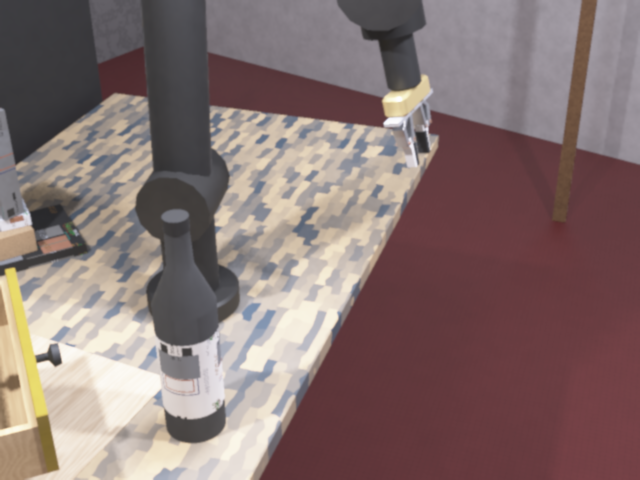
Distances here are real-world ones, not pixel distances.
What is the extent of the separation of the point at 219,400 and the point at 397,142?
391 millimetres

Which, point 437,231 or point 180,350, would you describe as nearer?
point 180,350

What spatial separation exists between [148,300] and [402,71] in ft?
1.67

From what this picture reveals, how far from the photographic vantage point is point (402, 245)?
3.30 metres

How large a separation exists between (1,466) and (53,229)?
69.8 cm

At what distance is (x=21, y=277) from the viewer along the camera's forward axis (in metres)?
1.49

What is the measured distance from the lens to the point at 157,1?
1.15 metres

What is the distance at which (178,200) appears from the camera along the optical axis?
4.154 ft

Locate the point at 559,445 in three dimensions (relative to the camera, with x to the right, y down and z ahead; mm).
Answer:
(620, 532, 2442)

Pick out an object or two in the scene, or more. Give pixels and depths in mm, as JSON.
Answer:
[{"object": "bottle", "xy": [187, 340], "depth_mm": 1083}]

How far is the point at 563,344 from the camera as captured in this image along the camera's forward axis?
2808 millimetres

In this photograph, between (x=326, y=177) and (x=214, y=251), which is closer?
(x=214, y=251)

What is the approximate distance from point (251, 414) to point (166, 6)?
52.1 centimetres

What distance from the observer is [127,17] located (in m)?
4.95

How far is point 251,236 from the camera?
1.59 meters

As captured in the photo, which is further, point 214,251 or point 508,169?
point 508,169

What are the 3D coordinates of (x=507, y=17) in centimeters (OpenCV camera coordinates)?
(77.5, -91.9, 389.7)

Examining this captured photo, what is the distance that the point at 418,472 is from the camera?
2.36 metres
